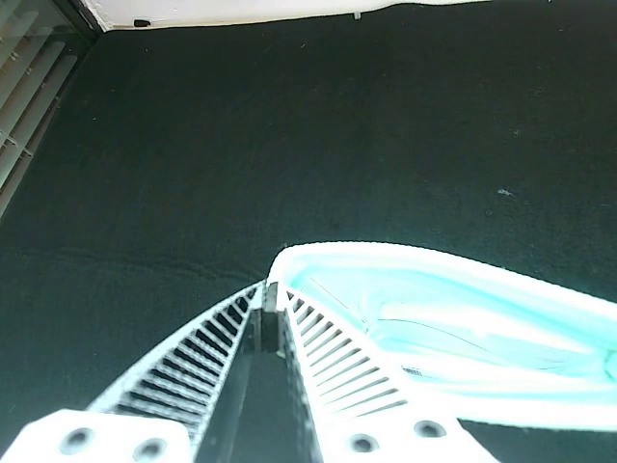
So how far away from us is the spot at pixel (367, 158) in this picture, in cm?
Somewhere near 37.2 centimetres.
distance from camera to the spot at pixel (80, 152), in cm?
I'd estimate 46.4 centimetres.
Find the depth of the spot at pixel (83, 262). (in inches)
16.1 inches or so.
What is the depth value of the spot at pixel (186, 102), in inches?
Its depth is about 17.8 inches.
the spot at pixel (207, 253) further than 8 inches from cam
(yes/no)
Yes.
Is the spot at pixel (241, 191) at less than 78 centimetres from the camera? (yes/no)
Yes.
